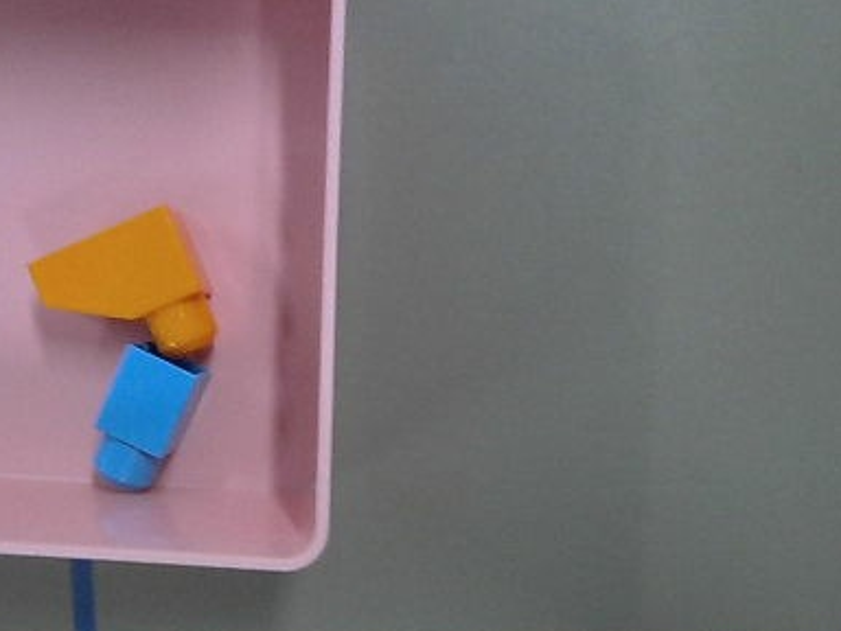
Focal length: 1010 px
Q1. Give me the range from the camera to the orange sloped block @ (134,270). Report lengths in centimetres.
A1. 41.3 centimetres, roughly.

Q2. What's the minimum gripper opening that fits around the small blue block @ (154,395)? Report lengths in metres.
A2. Maybe 0.033 metres.

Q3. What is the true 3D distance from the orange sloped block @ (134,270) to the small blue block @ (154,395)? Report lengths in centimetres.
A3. That's roughly 5.2 centimetres.

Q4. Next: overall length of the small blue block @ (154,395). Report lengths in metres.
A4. Somewhere around 0.057 metres.

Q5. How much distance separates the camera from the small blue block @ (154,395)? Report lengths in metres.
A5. About 0.414 metres from the camera.

